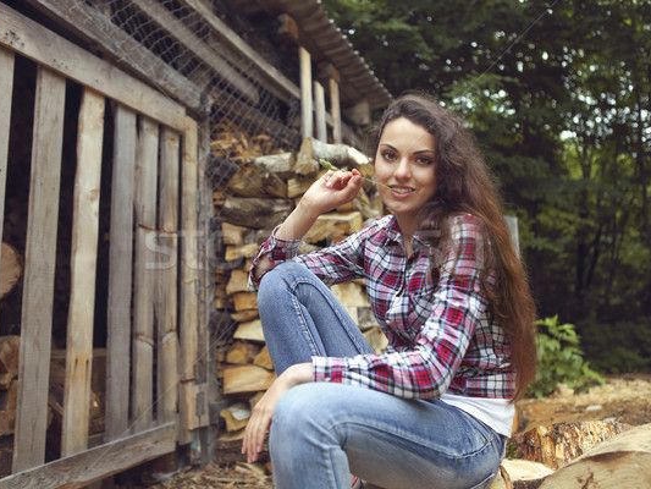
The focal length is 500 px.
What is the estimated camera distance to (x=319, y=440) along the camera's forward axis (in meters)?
1.16

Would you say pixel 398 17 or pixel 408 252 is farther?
pixel 398 17

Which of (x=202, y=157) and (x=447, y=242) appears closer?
(x=447, y=242)

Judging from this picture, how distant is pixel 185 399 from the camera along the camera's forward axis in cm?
298

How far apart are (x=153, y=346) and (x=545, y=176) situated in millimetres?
6593

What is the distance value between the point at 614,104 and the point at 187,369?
348 inches

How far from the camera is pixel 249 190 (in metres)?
3.40

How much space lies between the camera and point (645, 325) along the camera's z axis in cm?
840

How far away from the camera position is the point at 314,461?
1.16 metres

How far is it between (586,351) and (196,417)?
23.7 ft

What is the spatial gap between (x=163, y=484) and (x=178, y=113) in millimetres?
2222

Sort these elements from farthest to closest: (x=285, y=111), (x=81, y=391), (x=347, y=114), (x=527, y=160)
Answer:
(x=527, y=160) → (x=347, y=114) → (x=285, y=111) → (x=81, y=391)

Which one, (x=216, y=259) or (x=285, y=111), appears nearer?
(x=216, y=259)

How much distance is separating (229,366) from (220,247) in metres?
0.79

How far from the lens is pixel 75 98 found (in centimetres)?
367

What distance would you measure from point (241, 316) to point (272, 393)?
2.05 meters

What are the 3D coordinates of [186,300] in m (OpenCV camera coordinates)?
(-0.86, 0.34, 3.06)

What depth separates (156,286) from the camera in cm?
288

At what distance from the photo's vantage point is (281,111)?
4621 millimetres

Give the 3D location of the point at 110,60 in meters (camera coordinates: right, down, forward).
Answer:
(-1.17, -1.00, 2.69)

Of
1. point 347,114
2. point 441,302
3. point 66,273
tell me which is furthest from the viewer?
point 347,114

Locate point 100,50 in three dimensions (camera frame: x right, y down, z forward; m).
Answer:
(-1.19, -1.02, 2.62)

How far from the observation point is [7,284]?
97.3 inches
